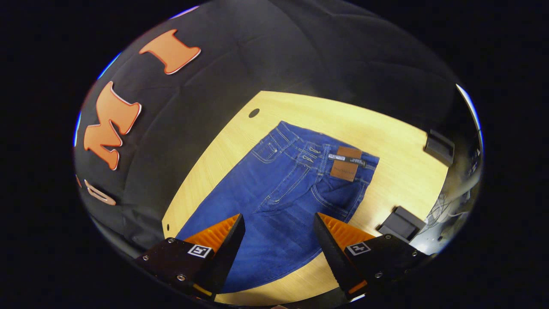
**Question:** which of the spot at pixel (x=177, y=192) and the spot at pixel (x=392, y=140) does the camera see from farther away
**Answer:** the spot at pixel (x=177, y=192)

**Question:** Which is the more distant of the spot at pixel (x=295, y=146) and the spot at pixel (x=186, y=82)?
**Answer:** the spot at pixel (x=186, y=82)

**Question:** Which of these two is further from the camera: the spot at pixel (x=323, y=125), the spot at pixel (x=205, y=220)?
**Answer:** the spot at pixel (x=205, y=220)

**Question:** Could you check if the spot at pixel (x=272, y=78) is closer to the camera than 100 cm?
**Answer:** yes

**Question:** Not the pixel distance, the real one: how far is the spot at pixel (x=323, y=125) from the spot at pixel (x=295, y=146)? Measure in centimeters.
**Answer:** roughly 8.6 cm

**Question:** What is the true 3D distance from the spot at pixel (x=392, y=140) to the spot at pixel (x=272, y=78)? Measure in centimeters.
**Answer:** roughly 62.4 cm

